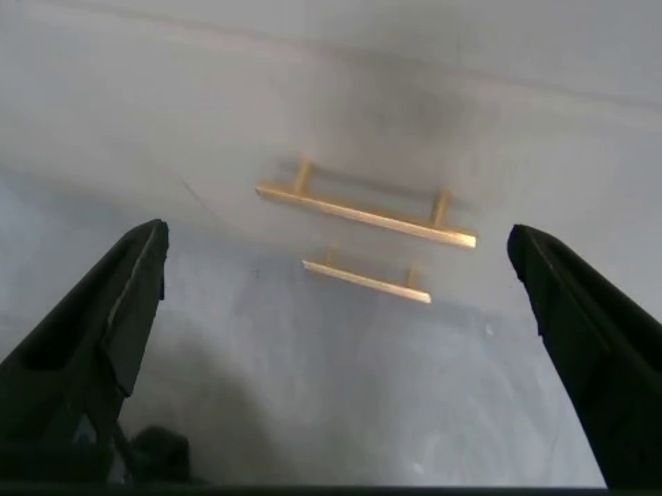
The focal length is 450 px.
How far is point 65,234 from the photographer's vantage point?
81.1 centimetres

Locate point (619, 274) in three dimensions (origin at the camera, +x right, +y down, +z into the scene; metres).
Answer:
(0.240, 0.022, 0.386)

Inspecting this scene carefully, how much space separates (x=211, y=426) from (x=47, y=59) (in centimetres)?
57.8

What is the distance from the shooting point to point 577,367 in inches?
3.95

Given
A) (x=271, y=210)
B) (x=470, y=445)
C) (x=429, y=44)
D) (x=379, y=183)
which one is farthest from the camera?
(x=470, y=445)

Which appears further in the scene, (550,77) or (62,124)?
(62,124)

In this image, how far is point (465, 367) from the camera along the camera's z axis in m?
0.687

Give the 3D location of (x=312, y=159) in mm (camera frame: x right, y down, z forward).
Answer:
(-14, -66, 332)

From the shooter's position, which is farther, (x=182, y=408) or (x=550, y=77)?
(x=182, y=408)

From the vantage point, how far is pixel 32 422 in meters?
0.065

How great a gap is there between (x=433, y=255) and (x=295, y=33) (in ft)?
0.996

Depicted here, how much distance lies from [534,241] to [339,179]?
244mm

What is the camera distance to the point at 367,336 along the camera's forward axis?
71.2 centimetres

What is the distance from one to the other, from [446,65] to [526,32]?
0.036 metres

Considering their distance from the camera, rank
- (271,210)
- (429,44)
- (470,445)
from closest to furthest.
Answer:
(429,44), (271,210), (470,445)

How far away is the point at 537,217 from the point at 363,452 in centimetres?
48.2

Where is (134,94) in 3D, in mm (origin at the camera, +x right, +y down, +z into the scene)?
(-139, -109, 310)

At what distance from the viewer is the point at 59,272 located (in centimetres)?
79.6

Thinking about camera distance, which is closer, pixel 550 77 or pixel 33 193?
pixel 550 77

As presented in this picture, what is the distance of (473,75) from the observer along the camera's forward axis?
8.11 inches

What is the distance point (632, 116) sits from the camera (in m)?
0.206

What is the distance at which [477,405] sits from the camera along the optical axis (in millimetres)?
671

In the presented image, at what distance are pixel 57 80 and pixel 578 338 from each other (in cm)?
37.1
